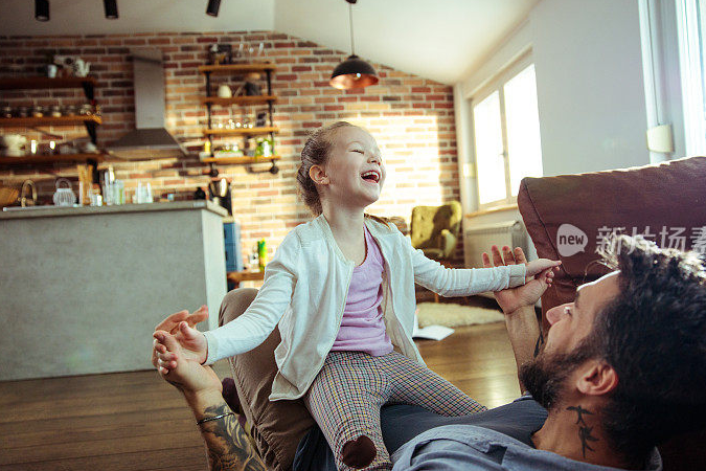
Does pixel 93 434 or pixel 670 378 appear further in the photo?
pixel 93 434

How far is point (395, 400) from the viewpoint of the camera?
1.26 metres

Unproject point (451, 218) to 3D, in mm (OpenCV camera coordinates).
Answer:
(971, -170, 5556)

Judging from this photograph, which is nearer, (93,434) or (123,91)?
(93,434)

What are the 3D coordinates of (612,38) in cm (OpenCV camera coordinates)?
(147, -112, 318)

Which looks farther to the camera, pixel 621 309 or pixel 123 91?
pixel 123 91

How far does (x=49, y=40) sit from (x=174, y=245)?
3.81 metres

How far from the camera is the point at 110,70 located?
5946 mm

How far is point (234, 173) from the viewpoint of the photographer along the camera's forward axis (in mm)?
6063

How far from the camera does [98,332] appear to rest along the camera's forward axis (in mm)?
3407

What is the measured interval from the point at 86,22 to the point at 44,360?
12.4 ft

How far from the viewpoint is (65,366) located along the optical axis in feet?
11.1

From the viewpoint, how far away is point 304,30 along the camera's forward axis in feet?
19.5

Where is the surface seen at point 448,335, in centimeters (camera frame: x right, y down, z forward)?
(63, 66, 374)

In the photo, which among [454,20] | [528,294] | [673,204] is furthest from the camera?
[454,20]

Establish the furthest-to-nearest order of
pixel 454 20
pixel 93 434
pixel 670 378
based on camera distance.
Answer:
pixel 454 20
pixel 93 434
pixel 670 378

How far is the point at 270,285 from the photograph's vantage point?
121 cm

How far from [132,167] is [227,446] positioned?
18.5 ft

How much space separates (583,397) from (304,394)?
2.38 feet

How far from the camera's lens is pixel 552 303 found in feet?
5.14

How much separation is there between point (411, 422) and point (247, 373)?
0.58 metres

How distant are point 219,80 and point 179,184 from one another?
118 centimetres

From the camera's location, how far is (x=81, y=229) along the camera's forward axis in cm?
338
